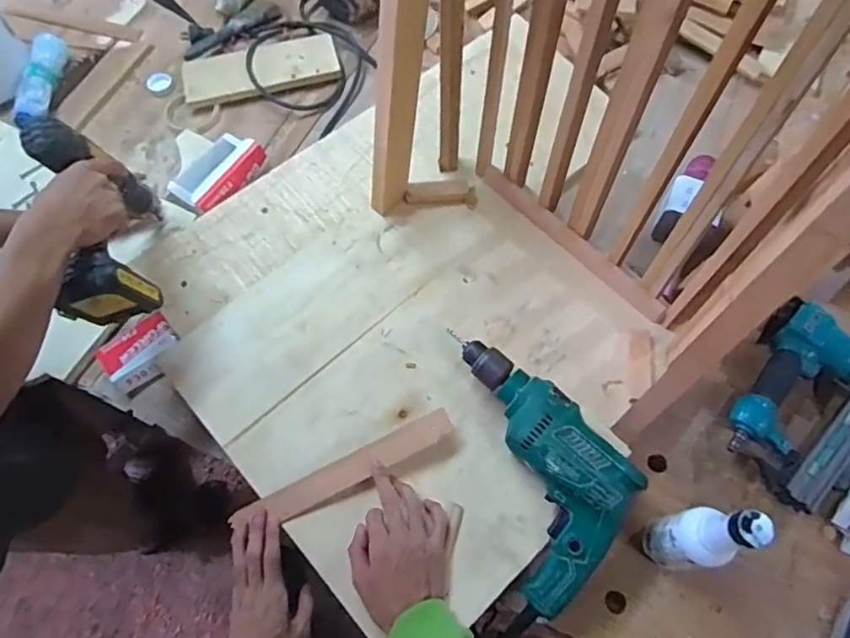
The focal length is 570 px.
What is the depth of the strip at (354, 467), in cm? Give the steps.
Edges: (231, 527), (447, 416)
Actual size ≈ 27.3 cm
Size in the image = sqrt((447 - 231)^2 + (527 - 416)^2) = 243 px
Depth = focal length * actual size / size in the image = 570 * 27.3 / 243 = 64.0 cm
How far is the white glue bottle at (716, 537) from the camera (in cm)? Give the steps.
Edges: (641, 539), (775, 535)
Actual size ≈ 13.4 cm
Size in the image = sqrt((775 - 641)^2 + (539 - 535)^2) = 134 px
Depth = focal length * actual size / size in the image = 570 * 13.4 / 134 = 57.0 cm
